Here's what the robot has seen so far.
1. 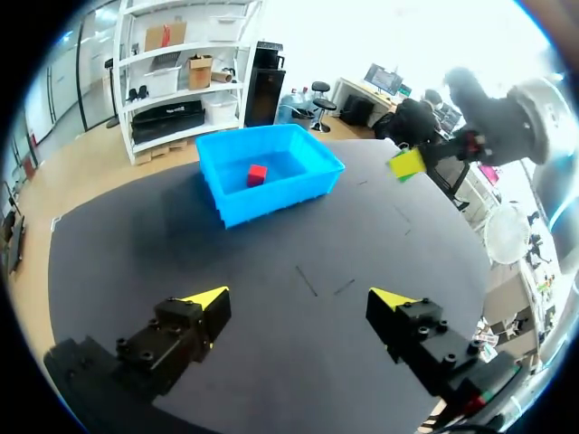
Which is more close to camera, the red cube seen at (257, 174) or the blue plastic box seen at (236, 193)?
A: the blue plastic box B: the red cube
A
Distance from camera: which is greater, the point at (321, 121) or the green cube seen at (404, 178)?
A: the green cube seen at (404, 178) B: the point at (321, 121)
B
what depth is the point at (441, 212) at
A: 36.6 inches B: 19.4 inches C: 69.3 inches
B
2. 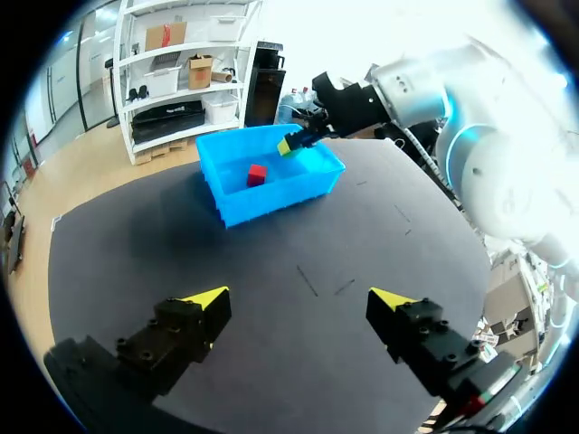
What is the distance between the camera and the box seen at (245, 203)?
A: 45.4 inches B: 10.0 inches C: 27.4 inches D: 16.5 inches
B
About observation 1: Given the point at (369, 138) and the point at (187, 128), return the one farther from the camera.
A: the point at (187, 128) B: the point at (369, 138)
B
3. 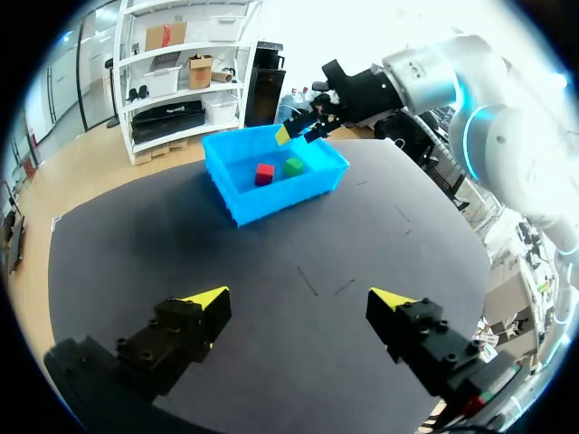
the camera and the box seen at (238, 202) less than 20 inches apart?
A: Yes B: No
A
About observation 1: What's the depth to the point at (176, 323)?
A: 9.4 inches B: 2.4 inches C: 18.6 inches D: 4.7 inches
B
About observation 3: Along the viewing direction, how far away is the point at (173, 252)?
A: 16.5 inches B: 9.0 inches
B
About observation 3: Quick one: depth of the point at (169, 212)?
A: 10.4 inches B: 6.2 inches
A
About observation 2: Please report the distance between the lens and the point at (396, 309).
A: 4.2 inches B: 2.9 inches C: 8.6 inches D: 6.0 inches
B
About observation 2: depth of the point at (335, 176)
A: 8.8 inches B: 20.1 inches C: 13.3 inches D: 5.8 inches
C
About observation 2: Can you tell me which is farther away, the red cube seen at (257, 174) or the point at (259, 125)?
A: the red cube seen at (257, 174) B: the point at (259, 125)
B
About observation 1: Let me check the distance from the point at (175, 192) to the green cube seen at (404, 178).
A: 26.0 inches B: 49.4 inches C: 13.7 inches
C
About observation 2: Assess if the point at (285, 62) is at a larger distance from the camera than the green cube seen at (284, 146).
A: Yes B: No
A
